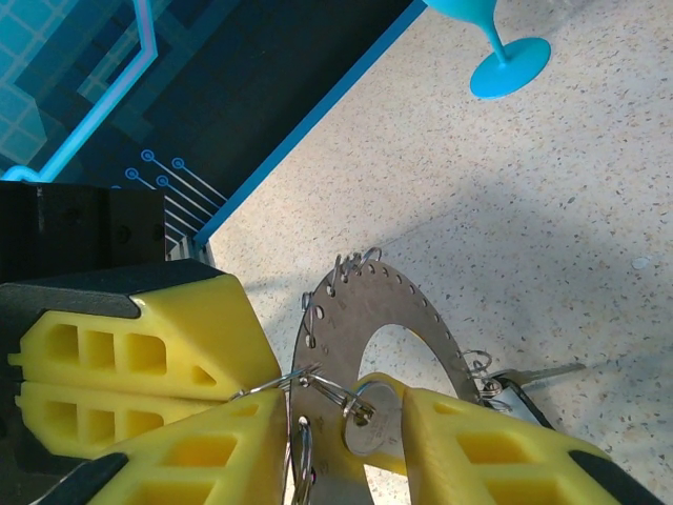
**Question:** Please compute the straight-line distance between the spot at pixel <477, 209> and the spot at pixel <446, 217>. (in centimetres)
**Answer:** I'd say 2.7 centimetres.

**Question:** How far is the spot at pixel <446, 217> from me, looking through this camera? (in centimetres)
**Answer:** Its depth is about 34.2 centimetres.

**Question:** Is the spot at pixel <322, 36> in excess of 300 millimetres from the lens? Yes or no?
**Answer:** Yes.

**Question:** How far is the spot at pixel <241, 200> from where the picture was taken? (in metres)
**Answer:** 0.651 metres from the camera.

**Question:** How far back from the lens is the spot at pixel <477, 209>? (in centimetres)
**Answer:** 32.4 centimetres or so.

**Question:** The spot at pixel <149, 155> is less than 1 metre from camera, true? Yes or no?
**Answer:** Yes.

